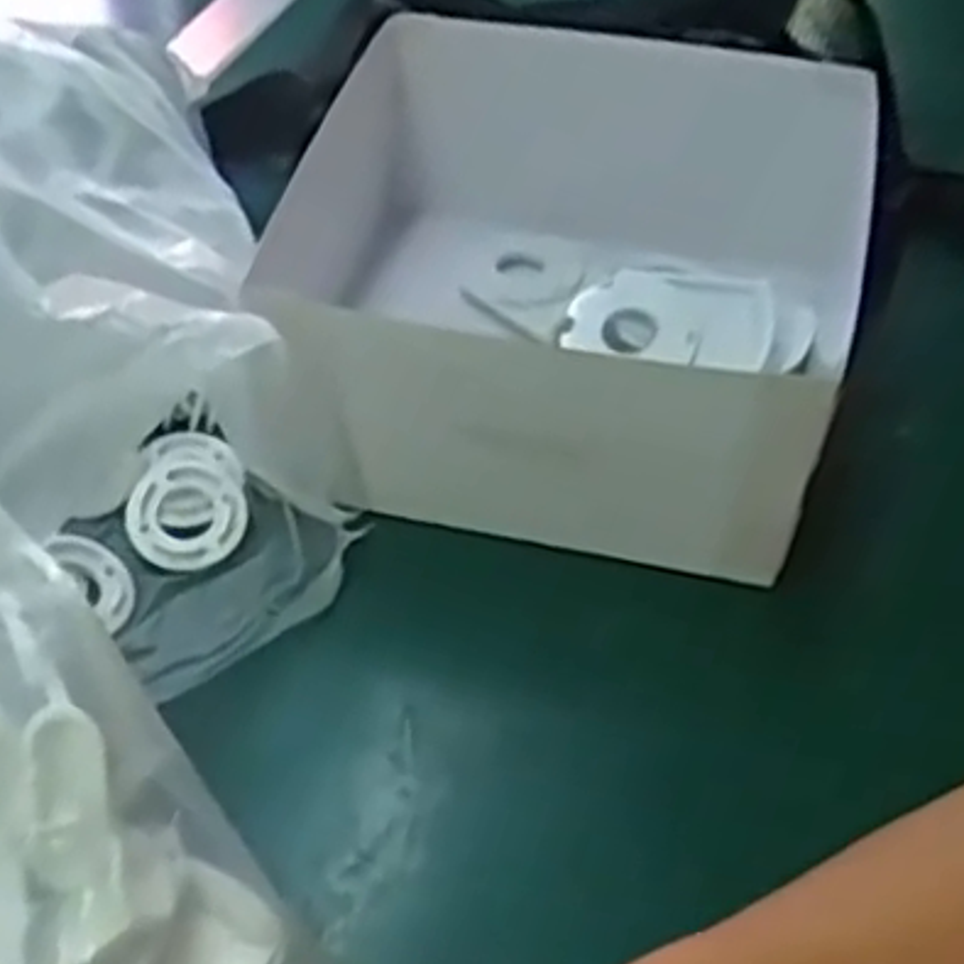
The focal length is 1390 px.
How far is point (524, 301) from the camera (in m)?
0.504
